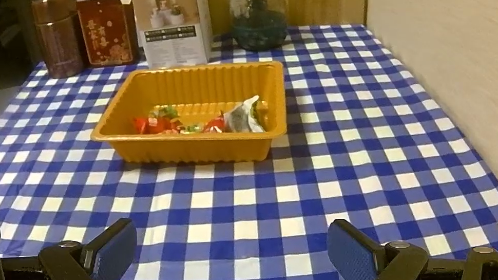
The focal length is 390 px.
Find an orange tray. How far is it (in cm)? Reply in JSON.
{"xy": [203, 91], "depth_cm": 66.8}
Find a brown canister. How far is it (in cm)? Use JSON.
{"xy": [54, 15], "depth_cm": 75.6}
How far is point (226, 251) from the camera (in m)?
0.416
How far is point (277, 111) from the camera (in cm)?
52.1
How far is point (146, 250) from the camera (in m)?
0.426
